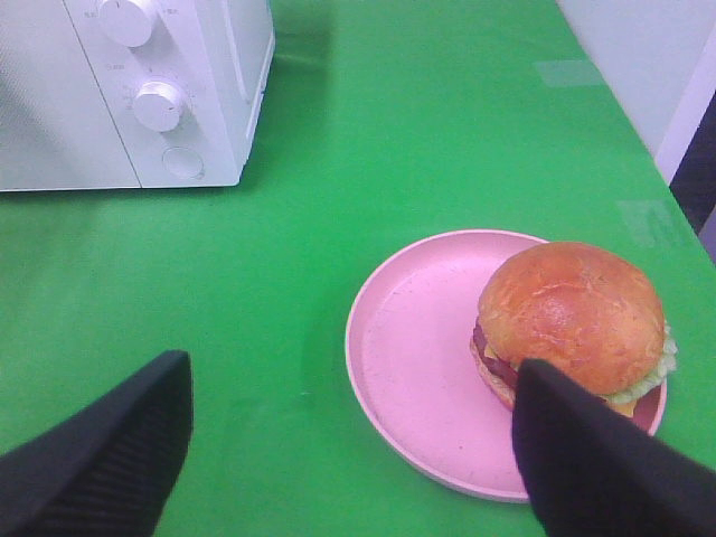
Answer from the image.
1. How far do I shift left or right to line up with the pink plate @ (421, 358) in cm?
4.9 right
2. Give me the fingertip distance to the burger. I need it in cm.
20.0
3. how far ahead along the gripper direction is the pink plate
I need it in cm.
23.6
